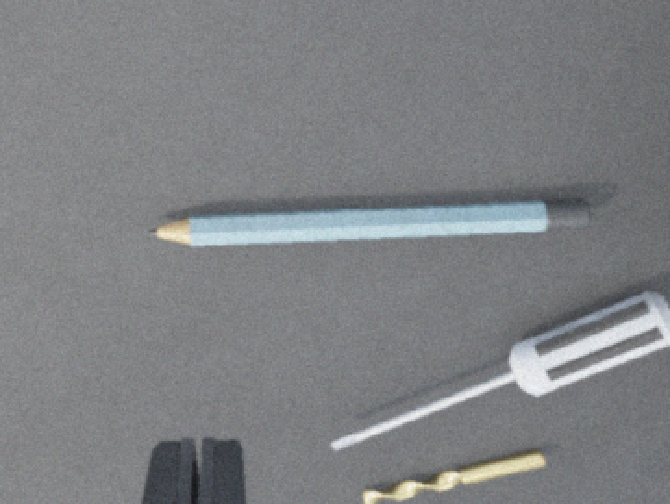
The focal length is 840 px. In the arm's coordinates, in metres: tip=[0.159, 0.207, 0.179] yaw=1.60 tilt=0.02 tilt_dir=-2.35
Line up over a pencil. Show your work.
Pencil: pixel (380, 223)
Where the gripper would land: (238, 5)
Offset right in the image ≈ 0.039 m
Offset up in the image ≈ -0.064 m
Image right, in the arm's axes = (cos(yaw), sin(yaw)) = (cos(1.60), sin(1.60)) = (-0.029, 1.000)
Image up, in the arm's axes = (-sin(yaw), cos(yaw)) = (-1.000, -0.029)
Move = offset right × image right + offset up × image up = 0.039 × (-0.029, 1.000) + (-0.064) × (-1.000, -0.029) = (0.063, 0.041) m
Target = tip + move = (0.159, 0.207) + (0.063, 0.041) = (0.222, 0.248) m
Length of the move = √(0.063² + 0.041²) = 0.075 m
Lined up before the move (within 0.02 m)? 0.075 ≥ 0.02, so no
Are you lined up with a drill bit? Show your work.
Drill bit: pixel (461, 475)
Where the gripper would land: (238, 5)
Offset right in the image ≈ 0.080 m
Offset up in the image ≈ -0.196 m
Image right, in the arm's axes = (cos(yaw), sin(yaw)) = (cos(1.60), sin(1.60)) = (-0.029, 1.000)
Image up, in the arm's axes = (-sin(yaw), cos(yaw)) = (-1.000, -0.029)
Move = offset right × image right + offset up × image up = 0.080 × (-0.029, 1.000) + (-0.196) × (-1.000, -0.029) = (0.194, 0.086) m
Target = tip + move = (0.159, 0.207) + (0.194, 0.086) = (0.353, 0.293) m
Length of the move = √(0.194² + 0.086²) = 0.212 m
Lined up (within 0.02 m)? 0.212 ≥ 0.02, so no
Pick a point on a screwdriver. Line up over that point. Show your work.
Screwdriver: pixel (567, 354)
Where the gripper would land: (238, 5)
Offset right in the image ≈ 0.101 m
Offset up in the image ≈ -0.113 m
Image right, in the arm's axes = (cos(yaw), sin(yaw)) = (cos(1.60), sin(1.60)) = (-0.029, 1.000)
Image up, in the arm's axes = (-sin(yaw), cos(yaw)) = (-1.000, -0.029)
Move = offset right × image right + offset up × image up = 0.101 × (-0.029, 1.000) + (-0.113) × (-1.000, -0.029) = (0.110, 0.104) m
Target = tip + move = (0.159, 0.207) + (0.110, 0.104) = (0.269, 0.311) m
Length of the move = √(0.110² + 0.104²) = 0.151 m
Lined up before the move (within 0.02 m)? 0.151 ≥ 0.02, so no
